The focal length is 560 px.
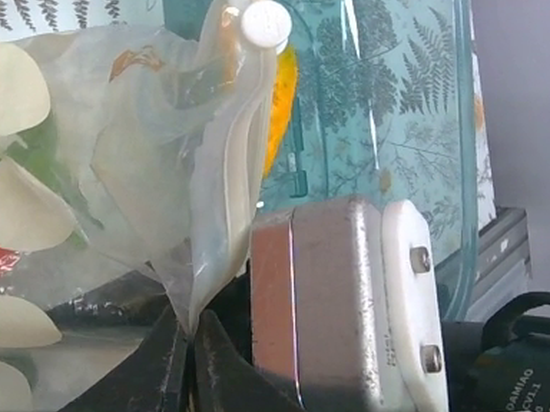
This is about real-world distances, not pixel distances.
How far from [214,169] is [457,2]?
517mm

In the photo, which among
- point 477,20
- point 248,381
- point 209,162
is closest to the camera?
point 248,381

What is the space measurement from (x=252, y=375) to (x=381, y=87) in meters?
0.441

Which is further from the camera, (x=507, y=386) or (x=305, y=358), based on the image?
(x=507, y=386)

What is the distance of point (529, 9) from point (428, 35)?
14.5 cm

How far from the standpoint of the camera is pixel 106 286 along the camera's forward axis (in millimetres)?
168

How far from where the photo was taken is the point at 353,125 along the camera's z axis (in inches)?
18.81

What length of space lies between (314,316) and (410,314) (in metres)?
0.017

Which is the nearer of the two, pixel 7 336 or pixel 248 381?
pixel 248 381

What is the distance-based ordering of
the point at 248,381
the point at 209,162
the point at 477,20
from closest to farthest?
the point at 248,381, the point at 209,162, the point at 477,20

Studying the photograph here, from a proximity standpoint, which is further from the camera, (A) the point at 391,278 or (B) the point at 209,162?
(B) the point at 209,162

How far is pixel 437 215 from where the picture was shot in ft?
1.896

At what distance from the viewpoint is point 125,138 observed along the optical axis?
0.178 metres

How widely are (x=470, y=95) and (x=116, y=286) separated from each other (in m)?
0.516

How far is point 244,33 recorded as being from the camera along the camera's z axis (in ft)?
0.560

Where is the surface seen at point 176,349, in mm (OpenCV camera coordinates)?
(-19, 28, 106)

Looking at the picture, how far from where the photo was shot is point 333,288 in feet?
0.350

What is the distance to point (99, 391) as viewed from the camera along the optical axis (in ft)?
0.274

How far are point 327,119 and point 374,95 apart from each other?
67 millimetres

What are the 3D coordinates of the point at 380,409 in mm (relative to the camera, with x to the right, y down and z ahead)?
(18, 35, 97)

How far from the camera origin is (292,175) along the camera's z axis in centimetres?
42.3

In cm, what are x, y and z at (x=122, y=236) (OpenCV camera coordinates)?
(-4.7, 0.9, 16.9)

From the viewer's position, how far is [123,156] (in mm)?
175
